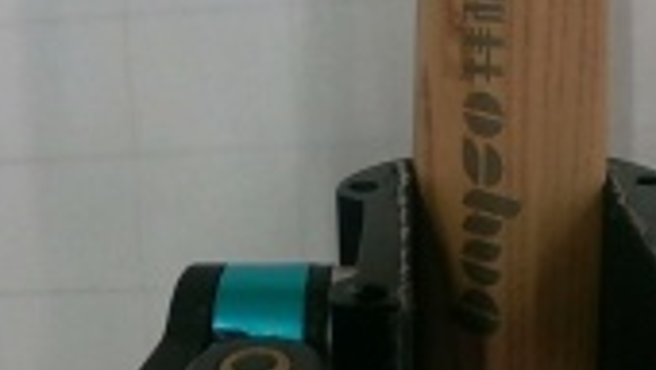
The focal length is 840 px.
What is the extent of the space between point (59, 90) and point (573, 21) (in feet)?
0.252

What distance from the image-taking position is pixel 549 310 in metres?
0.082

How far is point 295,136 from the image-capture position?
0.394 ft

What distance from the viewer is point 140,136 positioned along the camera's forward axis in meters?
0.124

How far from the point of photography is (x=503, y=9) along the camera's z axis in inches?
3.29

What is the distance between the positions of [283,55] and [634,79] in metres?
0.049

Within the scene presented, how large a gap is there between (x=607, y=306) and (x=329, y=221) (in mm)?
48

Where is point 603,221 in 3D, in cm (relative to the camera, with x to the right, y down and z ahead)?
(2.8, 0.4, 8.3)

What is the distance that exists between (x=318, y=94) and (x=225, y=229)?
0.077 ft

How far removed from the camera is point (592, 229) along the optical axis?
0.083m

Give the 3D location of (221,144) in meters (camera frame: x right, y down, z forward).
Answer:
(-0.015, -0.006, 0.122)

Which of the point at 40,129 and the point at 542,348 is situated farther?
the point at 40,129

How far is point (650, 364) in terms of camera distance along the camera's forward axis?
70mm

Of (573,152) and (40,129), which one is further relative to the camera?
(40,129)

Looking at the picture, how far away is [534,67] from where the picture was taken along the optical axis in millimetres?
83

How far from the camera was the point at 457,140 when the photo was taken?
0.281ft

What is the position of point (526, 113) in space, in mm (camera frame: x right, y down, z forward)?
(20, -7, 83)

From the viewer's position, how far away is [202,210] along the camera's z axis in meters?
0.123

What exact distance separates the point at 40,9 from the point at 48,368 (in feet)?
0.173
